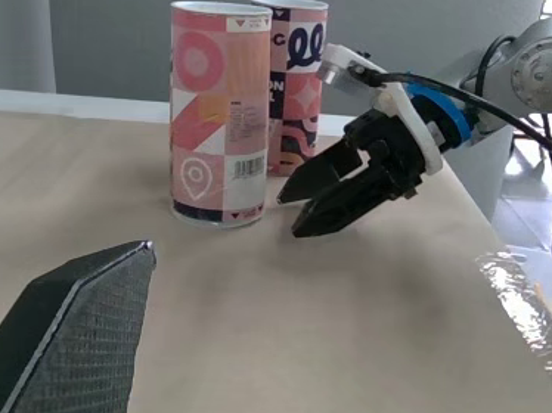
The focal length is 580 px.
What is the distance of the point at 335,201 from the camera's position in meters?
0.399

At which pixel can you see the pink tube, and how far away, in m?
[219, 114], 0.394 m

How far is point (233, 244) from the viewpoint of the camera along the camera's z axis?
39.8 cm

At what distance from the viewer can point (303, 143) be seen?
519 mm

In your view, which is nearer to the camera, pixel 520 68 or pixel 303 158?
pixel 520 68

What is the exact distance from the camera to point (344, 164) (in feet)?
1.460

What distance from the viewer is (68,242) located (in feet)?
1.254

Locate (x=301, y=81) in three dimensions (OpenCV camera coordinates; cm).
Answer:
(2.3, -10.6, 49.3)

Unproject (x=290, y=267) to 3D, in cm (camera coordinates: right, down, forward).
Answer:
(1.0, 3.9, 37.5)

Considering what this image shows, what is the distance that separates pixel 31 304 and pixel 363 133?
34.0 cm

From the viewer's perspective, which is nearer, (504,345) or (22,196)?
(504,345)

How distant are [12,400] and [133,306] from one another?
34 millimetres

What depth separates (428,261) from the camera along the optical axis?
1.286 feet

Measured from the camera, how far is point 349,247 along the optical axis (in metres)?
0.405

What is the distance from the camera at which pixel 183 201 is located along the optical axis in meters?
0.417

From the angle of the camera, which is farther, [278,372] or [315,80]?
[315,80]

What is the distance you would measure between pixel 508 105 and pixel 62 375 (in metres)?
0.393
